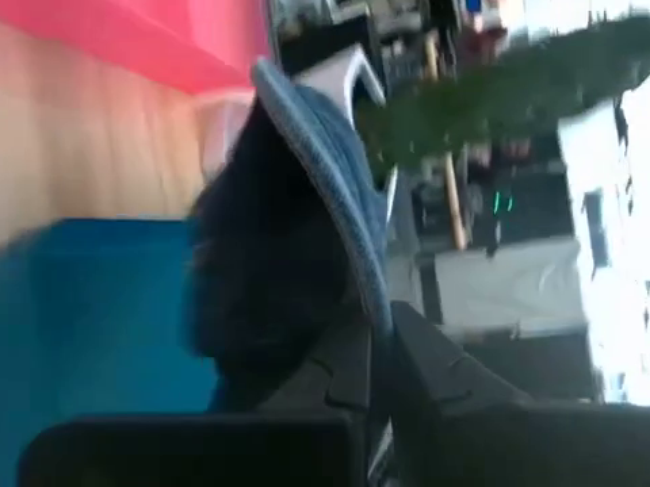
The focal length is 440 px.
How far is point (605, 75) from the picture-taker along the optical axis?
26.9cm

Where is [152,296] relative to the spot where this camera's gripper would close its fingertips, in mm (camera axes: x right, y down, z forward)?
(-127, 17, 183)

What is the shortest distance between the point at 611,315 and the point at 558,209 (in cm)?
96.1

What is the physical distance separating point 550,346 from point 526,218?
1.125 m

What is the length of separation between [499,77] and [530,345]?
3777 mm

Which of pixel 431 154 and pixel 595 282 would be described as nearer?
pixel 431 154

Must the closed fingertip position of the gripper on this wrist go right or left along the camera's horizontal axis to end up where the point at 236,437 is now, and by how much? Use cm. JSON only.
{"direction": "left", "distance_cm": 1.9}

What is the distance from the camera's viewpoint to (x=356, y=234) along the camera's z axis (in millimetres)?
95

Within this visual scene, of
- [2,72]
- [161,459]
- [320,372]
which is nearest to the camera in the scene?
[161,459]

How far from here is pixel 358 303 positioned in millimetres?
100

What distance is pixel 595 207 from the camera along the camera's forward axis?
3260 millimetres

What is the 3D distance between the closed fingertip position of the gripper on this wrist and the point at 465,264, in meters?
3.781

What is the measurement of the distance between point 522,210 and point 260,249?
11.459 feet

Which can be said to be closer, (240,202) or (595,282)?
(240,202)

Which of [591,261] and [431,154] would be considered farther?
[591,261]

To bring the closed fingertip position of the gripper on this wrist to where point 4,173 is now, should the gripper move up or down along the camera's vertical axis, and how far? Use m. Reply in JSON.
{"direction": "up", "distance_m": 0.055}

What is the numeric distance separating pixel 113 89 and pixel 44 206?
103mm

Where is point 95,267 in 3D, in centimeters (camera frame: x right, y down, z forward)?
(-13.6, 1.4, 26.0)

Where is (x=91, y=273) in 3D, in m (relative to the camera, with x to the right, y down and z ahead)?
(-0.136, 0.018, 0.255)

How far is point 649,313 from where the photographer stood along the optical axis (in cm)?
322.3

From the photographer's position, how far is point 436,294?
12.657ft

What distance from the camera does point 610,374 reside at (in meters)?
3.379

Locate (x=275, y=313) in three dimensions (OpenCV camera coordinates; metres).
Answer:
(-0.013, 0.019, 0.118)

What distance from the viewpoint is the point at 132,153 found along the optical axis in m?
0.307

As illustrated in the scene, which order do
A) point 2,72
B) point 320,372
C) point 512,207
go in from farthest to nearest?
point 512,207 → point 2,72 → point 320,372

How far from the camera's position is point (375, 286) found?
91 mm
